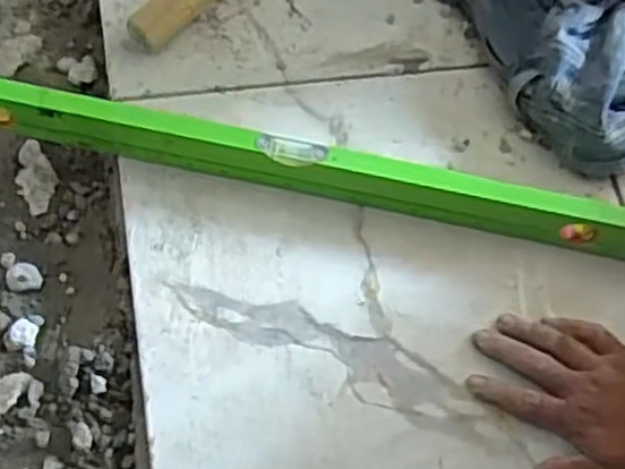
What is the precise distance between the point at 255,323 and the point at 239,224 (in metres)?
0.083

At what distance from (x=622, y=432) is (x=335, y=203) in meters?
0.270

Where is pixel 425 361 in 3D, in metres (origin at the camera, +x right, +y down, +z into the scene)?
(0.084, 0.096, 0.588)

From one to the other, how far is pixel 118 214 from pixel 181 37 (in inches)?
6.69

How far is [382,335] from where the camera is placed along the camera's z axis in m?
0.594

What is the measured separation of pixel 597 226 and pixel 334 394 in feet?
0.773

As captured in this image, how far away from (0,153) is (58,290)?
0.137m

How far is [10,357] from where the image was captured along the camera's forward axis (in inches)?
23.47

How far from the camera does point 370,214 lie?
641 millimetres

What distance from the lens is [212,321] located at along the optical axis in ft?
1.932

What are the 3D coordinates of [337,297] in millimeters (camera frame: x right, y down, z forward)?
(19, 49, 605)

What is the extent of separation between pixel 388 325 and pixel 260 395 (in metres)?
0.111

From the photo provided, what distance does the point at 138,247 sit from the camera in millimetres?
617

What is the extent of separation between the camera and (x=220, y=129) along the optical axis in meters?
0.604

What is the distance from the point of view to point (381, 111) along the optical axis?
0.685 metres

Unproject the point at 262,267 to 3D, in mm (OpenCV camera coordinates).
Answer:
(-39, 27, 612)

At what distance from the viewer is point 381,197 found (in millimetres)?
631

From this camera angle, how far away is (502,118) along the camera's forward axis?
0.695 m
